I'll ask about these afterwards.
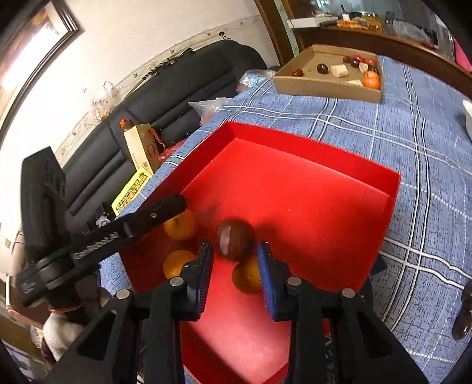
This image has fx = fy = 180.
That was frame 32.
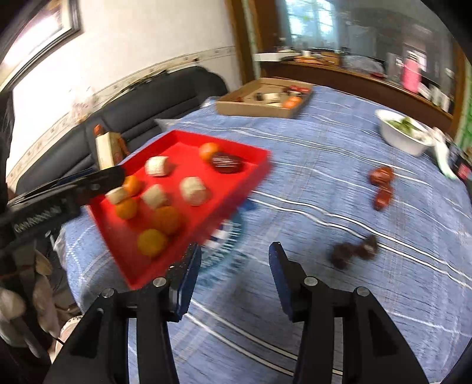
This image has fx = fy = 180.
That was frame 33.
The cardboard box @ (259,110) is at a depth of 14.7 inches.
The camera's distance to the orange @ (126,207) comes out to 8.6 inches.
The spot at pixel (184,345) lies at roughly 4.6 inches from the camera.
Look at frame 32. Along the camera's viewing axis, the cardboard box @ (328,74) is 11.4 inches out.
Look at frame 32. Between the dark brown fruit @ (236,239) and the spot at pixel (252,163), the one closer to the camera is the dark brown fruit @ (236,239).
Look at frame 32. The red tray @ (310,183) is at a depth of 6.9 inches.
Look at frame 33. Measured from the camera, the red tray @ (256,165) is 8.7 inches away.
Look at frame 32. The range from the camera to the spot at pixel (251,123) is 10.9 inches.
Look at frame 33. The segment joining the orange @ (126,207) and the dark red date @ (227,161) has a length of 6.2 inches.
